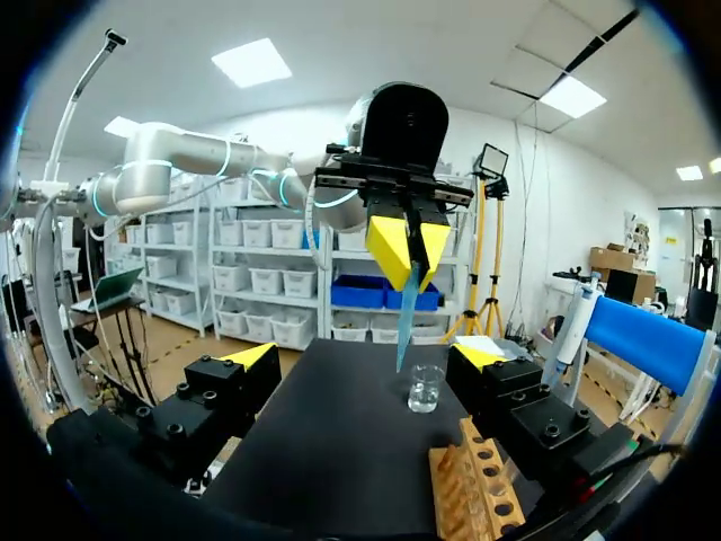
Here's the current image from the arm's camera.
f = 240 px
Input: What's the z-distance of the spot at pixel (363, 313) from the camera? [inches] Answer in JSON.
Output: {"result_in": 84.4}
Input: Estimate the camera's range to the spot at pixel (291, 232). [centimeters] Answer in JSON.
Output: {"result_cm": 183.7}
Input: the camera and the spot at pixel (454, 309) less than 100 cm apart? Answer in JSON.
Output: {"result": false}
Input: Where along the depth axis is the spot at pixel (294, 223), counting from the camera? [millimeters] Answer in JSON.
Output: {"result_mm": 1821}
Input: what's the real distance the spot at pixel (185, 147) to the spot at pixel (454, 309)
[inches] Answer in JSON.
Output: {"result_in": 78.5}
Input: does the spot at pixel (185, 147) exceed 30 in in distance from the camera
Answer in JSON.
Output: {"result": false}
